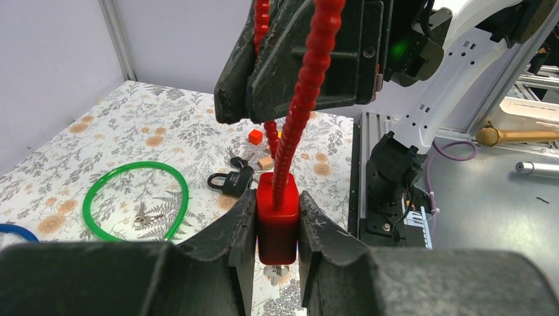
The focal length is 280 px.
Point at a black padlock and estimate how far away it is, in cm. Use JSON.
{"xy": [237, 182], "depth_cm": 56.5}
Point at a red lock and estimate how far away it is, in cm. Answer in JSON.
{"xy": [278, 220], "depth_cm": 11.4}
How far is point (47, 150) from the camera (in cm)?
63.5
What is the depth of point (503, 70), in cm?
66.1
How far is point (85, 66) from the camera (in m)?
0.74
